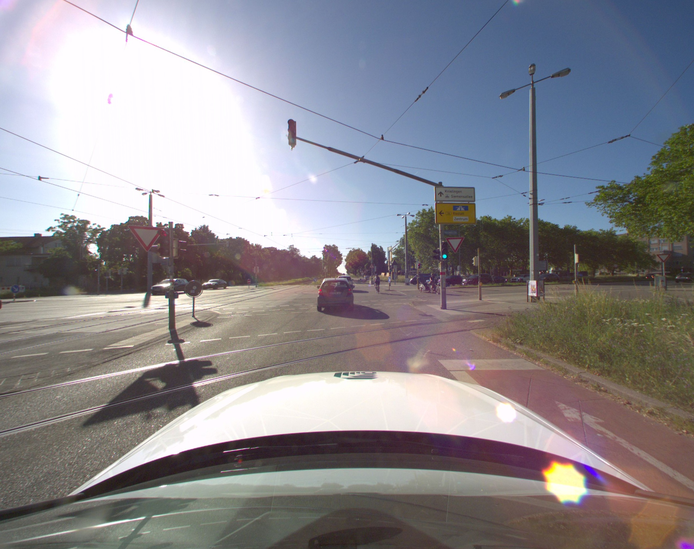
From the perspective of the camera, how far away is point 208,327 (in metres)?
8.55

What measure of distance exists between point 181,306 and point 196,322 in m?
7.83

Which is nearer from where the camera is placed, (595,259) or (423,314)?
(423,314)

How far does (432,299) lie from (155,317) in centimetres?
1530

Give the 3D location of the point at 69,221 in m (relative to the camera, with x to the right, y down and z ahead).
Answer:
(-49.77, -9.02, 45.78)

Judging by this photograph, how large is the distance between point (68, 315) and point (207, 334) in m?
10.6

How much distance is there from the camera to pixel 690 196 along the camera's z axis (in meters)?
20.3

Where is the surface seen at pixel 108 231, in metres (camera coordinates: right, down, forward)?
(-42.75, -7.17, 45.54)

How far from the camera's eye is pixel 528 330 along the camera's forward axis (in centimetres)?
513

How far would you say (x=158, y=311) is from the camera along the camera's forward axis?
1326 centimetres

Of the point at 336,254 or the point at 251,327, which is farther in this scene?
the point at 336,254

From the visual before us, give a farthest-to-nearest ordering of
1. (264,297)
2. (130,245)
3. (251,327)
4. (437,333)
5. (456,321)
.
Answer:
1. (130,245)
2. (264,297)
3. (456,321)
4. (251,327)
5. (437,333)

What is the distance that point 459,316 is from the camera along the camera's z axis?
10.7 m

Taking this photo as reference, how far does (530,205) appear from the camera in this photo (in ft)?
48.9

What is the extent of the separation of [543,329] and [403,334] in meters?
3.13

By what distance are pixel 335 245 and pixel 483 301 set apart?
53.5m

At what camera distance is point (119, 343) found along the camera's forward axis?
6.44 metres

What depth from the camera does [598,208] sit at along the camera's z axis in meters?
30.9

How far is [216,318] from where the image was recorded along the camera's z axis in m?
10.4

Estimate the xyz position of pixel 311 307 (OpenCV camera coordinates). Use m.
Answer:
(-2.10, 1.79, 13.48)

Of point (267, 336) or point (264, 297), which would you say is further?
point (264, 297)

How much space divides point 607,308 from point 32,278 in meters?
76.7

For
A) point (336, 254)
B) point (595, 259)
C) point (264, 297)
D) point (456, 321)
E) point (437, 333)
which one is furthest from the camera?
point (595, 259)
